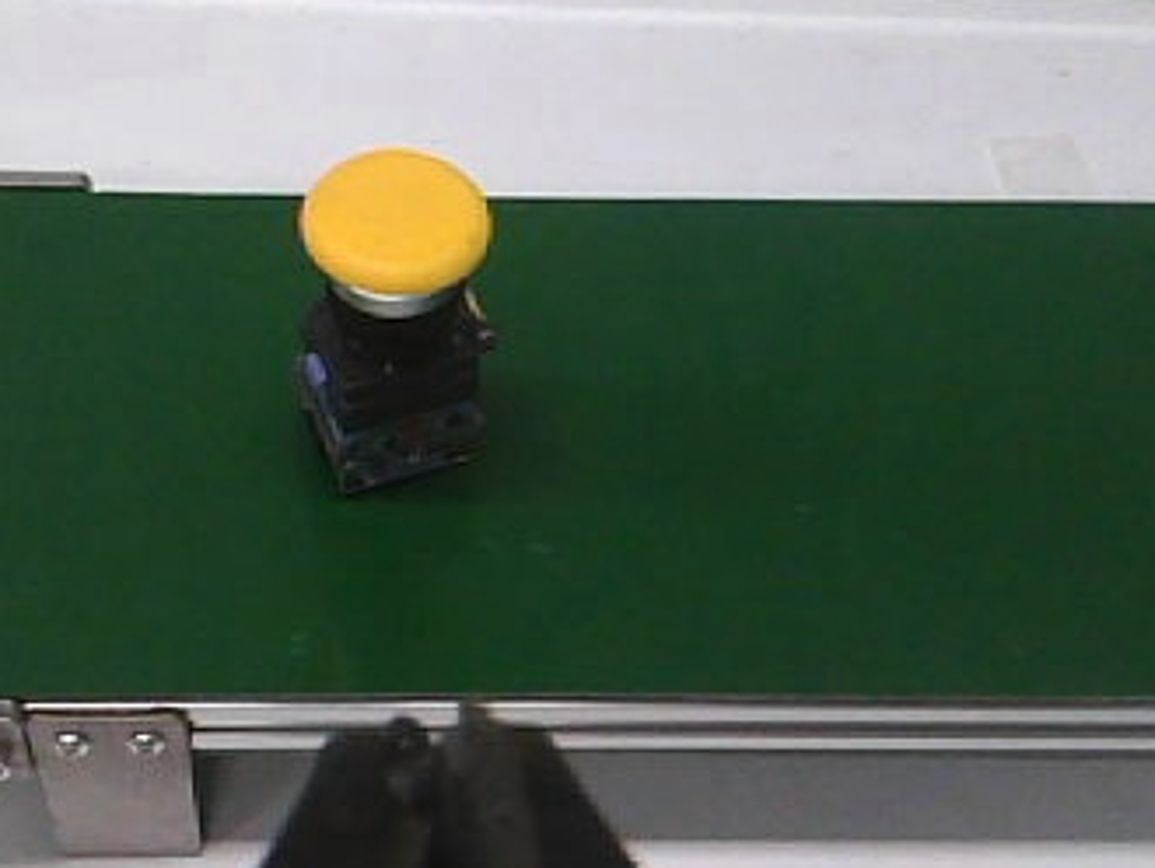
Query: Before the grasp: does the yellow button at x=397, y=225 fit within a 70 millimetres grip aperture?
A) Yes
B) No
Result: A
